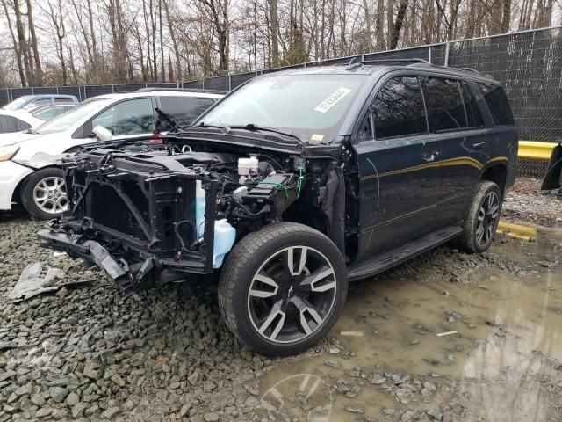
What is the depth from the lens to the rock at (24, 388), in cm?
260.8
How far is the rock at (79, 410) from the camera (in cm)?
247.3
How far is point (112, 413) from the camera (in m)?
2.451
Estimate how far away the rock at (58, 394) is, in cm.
259.0
